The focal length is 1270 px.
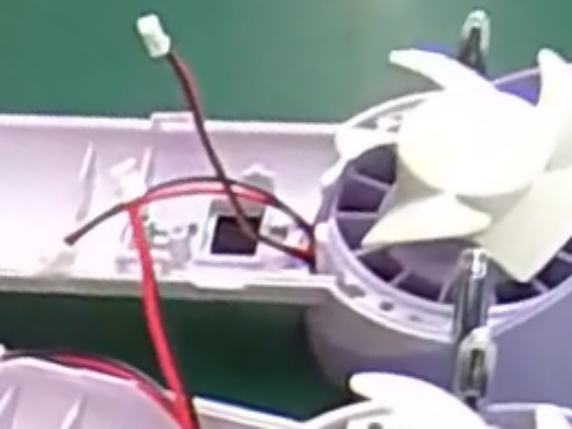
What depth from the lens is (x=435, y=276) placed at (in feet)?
0.754

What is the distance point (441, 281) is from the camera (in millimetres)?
230

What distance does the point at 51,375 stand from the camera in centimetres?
21.3

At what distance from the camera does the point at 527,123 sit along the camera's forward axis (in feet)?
0.742

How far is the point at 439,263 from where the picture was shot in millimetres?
228

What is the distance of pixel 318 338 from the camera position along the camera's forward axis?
0.240m

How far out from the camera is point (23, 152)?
10.13 inches

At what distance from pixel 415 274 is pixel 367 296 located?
0.013 meters

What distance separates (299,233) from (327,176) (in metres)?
0.012

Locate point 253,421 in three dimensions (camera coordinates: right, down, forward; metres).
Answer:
(-0.005, 0.033, 0.205)

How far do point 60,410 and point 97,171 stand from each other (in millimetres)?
57

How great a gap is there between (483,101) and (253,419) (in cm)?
7.4

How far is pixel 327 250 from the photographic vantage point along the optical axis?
23.2 cm

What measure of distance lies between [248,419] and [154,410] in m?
0.015

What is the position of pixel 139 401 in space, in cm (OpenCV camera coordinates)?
(-2.4, 3.1, 20.7)

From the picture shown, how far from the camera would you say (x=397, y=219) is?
23.0 cm

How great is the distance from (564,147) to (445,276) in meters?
0.031

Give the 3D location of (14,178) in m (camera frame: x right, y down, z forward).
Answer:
(-0.056, -0.007, 0.260)
